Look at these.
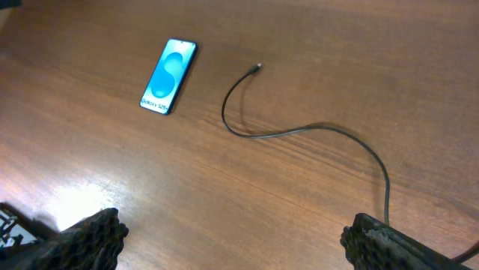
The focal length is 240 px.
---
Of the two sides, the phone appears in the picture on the left.
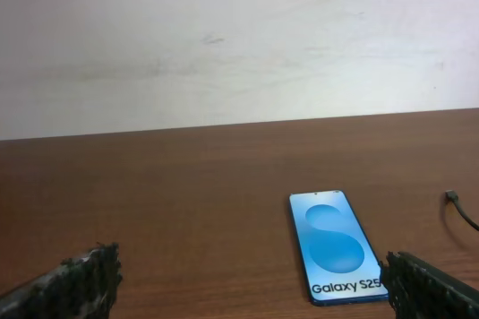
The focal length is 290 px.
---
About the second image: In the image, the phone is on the right.
